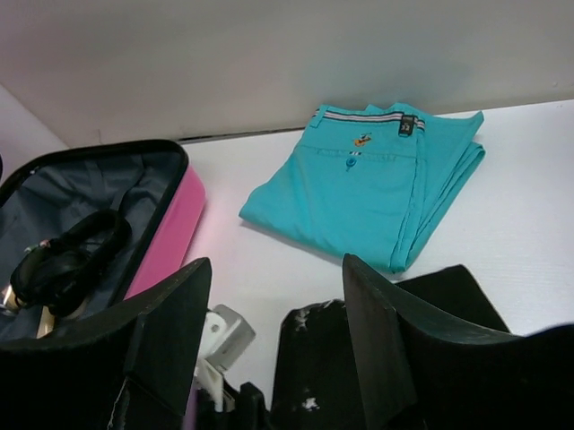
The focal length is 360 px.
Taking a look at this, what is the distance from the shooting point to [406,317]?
0.264 feet

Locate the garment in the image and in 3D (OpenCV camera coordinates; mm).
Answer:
[341,367], at (56, 159, 374)

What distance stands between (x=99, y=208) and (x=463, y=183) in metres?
0.633

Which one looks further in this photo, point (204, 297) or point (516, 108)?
point (516, 108)

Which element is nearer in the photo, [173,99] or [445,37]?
[445,37]

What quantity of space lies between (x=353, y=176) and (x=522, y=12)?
1.033 ft

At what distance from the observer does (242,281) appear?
1.688 ft

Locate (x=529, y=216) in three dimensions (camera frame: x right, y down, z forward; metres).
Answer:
(0.306, -0.002, 0.446)

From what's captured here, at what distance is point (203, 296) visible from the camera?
0.135 m

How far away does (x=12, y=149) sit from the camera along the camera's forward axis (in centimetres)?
79.6

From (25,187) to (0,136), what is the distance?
0.615ft

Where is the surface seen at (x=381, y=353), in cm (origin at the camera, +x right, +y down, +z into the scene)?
(2.4, 3.4, 9.0)

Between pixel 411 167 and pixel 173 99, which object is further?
pixel 173 99

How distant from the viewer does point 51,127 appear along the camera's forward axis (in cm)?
86.9

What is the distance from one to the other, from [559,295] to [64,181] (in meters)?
0.827

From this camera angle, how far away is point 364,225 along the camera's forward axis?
475 mm

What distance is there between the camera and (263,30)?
0.571m

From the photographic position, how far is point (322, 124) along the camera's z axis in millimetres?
633
